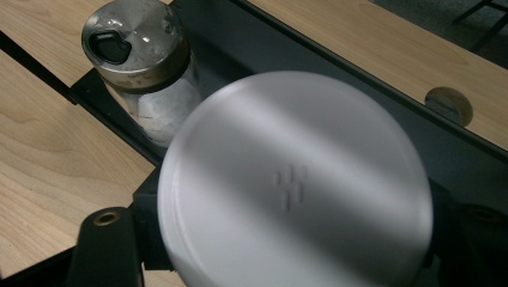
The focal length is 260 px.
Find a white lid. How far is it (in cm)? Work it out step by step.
Location: (295, 203)
Edges: (161, 179), (427, 179)
Apparent span = 427 - 161 = 266 px
True span: about 7.4 cm
Distance = focal length * true span / apparent span = 260 * 7.4 / 266 = 7.2 cm
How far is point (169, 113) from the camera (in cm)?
17.4
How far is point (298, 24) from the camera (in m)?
0.302
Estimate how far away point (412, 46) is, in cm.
29.7
